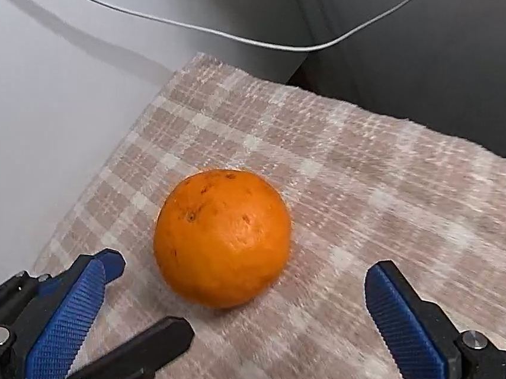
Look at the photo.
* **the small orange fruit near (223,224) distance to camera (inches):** 6.4
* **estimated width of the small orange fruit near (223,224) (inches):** 2.6
